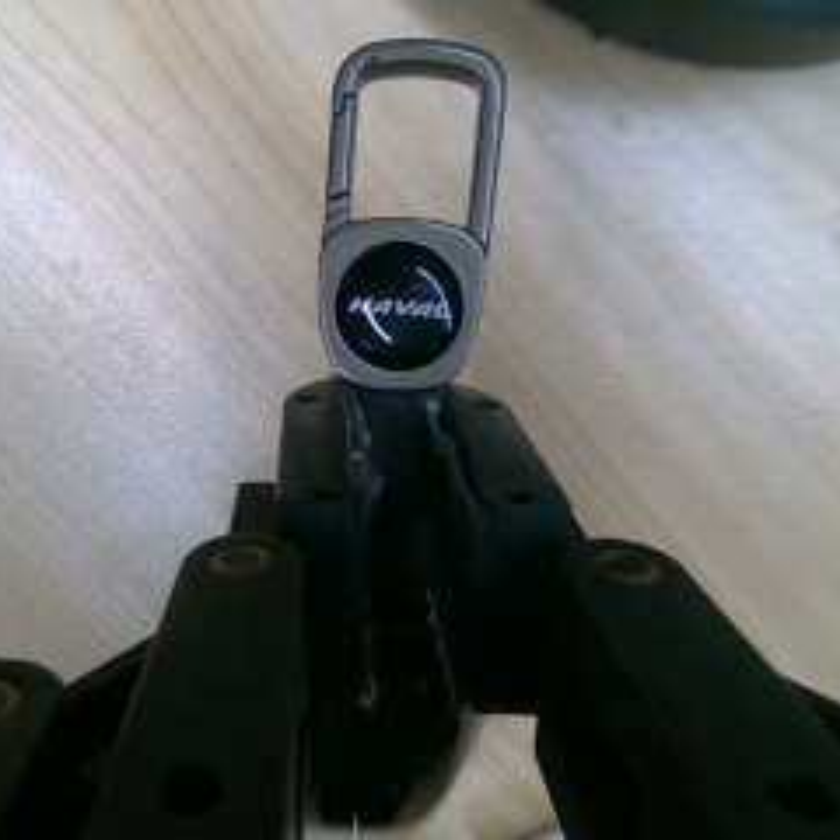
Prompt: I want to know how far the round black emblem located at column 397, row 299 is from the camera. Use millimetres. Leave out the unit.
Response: 90

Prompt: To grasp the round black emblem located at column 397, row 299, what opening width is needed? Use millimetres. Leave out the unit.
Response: 14

